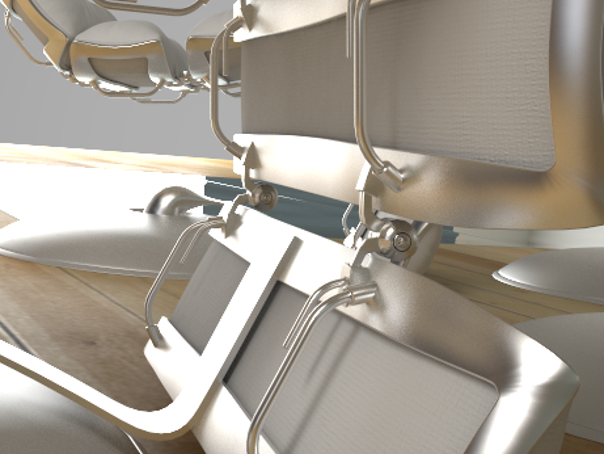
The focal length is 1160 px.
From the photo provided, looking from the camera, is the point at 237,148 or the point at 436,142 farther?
the point at 237,148

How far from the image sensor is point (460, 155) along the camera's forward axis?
1.64ft

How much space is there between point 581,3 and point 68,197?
2.52 m

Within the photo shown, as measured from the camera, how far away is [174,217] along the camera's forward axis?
1.74m

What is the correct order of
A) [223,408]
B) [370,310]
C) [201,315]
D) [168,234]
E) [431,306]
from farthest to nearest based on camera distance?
[168,234] → [201,315] → [223,408] → [370,310] → [431,306]

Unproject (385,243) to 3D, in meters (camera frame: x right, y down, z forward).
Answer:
(0.04, 0.01, 0.57)

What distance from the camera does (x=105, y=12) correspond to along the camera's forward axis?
1860 mm

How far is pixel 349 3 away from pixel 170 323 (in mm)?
411

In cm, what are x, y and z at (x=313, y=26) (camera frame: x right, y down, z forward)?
(1, -12, 69)

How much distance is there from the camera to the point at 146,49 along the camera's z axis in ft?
4.95

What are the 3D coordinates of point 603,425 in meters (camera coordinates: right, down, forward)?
(0.22, 0.14, 0.89)

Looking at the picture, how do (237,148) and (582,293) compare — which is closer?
(237,148)

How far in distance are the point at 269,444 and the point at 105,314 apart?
0.68 meters

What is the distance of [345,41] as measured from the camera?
63cm

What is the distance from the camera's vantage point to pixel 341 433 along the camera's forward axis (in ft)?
1.70

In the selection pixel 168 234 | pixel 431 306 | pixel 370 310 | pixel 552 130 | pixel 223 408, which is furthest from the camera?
pixel 168 234

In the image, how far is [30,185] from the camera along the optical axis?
10.5 ft

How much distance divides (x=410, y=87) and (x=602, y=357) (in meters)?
0.50

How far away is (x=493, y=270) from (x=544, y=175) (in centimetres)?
159

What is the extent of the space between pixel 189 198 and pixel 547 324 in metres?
0.79

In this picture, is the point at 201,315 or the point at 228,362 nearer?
the point at 228,362

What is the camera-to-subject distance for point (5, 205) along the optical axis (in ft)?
8.09

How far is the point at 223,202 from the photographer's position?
1.79m
